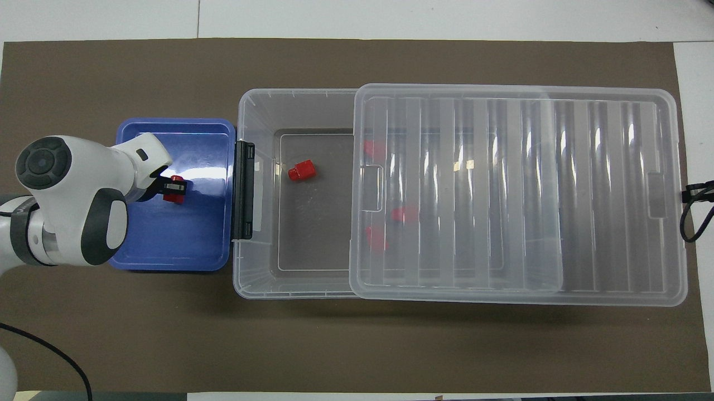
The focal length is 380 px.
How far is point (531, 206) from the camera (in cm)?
67.8
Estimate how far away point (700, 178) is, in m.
0.861
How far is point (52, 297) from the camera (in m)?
0.839
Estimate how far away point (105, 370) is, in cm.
81.0
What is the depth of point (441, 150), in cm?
69.1
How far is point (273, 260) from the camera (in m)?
0.842
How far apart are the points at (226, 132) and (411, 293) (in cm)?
53.4
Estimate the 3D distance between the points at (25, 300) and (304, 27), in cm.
87.6
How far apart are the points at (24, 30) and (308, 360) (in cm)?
102.5
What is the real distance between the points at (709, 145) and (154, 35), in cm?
131.2
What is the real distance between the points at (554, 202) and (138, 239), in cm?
85.5
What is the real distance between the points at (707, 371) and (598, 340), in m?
0.235
